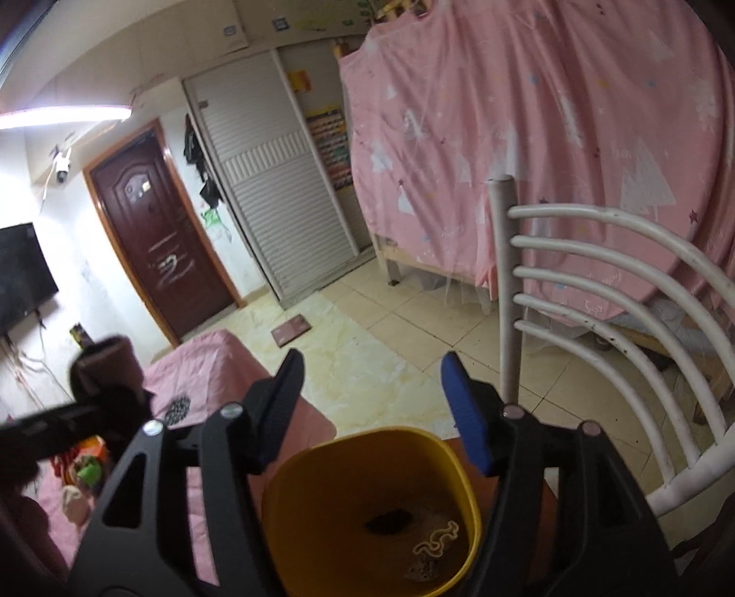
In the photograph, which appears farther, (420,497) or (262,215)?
(262,215)

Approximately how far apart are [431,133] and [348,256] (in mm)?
1385

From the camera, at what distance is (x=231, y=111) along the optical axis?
1539 millimetres

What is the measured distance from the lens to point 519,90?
64.8 cm

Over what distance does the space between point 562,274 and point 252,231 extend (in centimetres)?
199.2

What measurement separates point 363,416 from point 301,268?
1.378m

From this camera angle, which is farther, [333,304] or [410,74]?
[333,304]

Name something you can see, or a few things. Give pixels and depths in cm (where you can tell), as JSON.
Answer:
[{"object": "sock", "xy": [104, 368]}, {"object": "pale squiggly scrap", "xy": [437, 542]}, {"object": "yellow bin", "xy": [368, 510], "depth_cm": 35.6}, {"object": "white chair", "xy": [597, 331], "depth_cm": 19.9}]

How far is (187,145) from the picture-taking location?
5.038 ft

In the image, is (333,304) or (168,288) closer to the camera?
(333,304)

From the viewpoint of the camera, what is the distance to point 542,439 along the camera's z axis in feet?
0.199

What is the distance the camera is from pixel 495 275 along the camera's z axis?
0.969 meters

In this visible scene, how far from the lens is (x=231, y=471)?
0.170 ft

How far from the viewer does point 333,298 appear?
2.047 metres

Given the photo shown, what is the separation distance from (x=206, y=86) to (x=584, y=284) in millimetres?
2323

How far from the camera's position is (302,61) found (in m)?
1.683

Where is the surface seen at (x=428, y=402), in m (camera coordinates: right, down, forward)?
(0.221, 0.443, 1.028)

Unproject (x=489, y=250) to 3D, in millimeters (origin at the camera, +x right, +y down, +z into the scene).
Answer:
(429, -143, 969)
